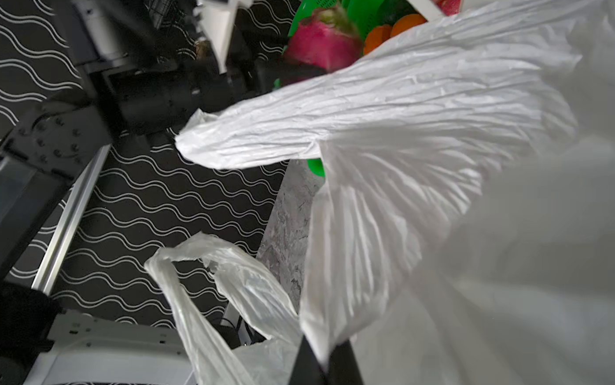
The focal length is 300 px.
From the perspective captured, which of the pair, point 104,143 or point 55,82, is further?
point 55,82

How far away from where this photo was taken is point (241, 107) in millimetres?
187

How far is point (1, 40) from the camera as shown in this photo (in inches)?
20.61

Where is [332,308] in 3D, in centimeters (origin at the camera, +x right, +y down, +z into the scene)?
(0.7, 3.1, 8.9)

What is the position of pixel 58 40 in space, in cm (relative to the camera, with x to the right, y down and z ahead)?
(-46.7, -27.0, 55.9)

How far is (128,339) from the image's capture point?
0.426 m

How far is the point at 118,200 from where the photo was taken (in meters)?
0.659

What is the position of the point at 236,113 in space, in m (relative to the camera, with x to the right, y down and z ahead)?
(-0.046, -0.049, 0.191)

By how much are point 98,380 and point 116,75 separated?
362 mm

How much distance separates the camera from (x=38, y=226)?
0.294m

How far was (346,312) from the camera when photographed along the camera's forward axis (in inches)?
3.58

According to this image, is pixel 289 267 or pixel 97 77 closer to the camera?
pixel 97 77

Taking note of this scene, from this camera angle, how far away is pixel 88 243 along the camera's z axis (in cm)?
64.7

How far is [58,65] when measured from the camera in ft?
1.857

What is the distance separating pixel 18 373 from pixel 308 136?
40.5 centimetres

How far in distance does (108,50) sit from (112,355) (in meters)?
0.349

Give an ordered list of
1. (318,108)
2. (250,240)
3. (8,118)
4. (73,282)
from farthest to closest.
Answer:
(250,240) → (73,282) → (8,118) → (318,108)

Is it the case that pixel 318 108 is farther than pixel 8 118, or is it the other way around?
pixel 8 118

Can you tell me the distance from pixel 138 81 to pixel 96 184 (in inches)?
17.81

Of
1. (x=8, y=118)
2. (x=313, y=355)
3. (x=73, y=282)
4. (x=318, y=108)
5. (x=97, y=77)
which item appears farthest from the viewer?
(x=73, y=282)

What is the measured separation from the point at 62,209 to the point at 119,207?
0.299 ft

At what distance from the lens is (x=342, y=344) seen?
8.1 centimetres
